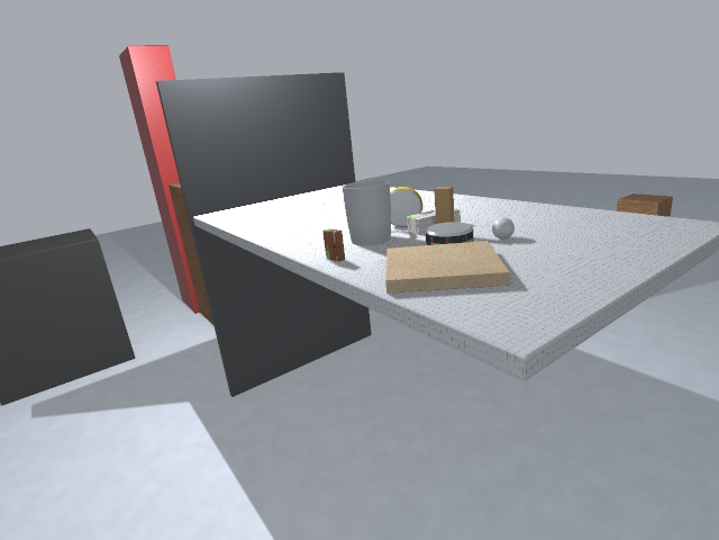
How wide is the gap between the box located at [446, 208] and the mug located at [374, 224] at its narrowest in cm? 8.6
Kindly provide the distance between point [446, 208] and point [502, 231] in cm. 11.5
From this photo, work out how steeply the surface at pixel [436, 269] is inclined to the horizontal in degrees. 0
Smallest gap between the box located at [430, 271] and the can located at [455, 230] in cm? 0.8
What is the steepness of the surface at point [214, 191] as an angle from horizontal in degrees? 90
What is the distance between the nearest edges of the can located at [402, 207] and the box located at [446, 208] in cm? 7.5
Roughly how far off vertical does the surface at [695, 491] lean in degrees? 90
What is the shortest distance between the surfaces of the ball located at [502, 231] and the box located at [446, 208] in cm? 7.6
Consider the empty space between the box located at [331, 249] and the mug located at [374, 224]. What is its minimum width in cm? 7.0
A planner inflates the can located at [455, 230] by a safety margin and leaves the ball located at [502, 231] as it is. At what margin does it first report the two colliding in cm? 4.0
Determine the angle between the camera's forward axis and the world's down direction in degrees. 70
